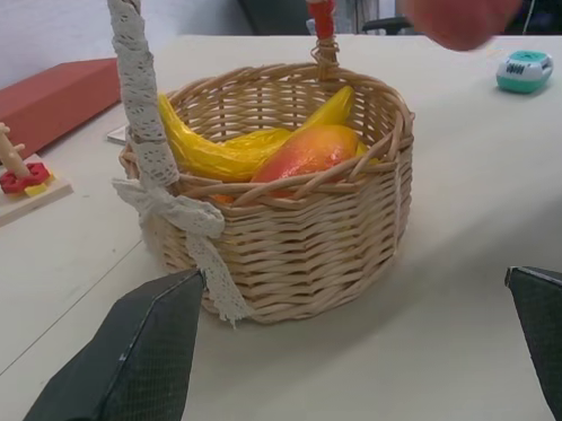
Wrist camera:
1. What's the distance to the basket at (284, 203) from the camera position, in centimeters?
approximately 21.7 cm
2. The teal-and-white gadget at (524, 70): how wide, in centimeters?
approximately 6.0 cm
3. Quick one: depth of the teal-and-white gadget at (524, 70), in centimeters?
approximately 48.8 cm
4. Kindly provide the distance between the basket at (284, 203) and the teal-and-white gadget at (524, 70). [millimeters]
approximately 410 mm
